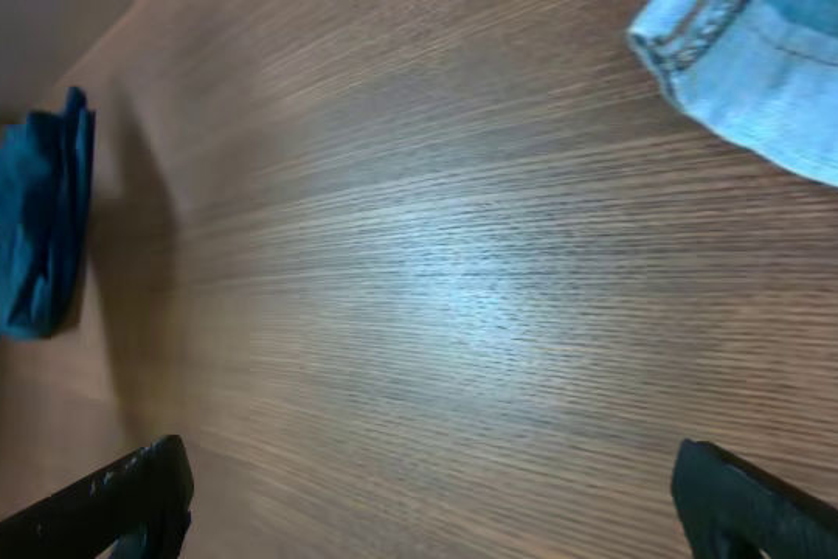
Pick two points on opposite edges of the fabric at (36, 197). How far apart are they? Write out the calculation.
Actual span ≈ 23.4 cm
Edge pixels: (29, 337), (41, 112)
Apparent span = √((41 - 29)² + (337 - 112)²) = 225 px
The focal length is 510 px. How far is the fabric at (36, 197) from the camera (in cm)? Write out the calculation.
Depth = focal length × actual span / apparent span = 510 × 23.4 / 225 = 53.0 cm
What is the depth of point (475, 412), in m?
0.197
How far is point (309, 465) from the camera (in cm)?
25.8
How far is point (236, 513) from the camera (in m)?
0.298
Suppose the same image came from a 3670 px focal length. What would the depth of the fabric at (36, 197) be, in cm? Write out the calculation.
Depth = focal length × actual span / apparent span = 3670 × 23.4 / 225 = 381.7 cm
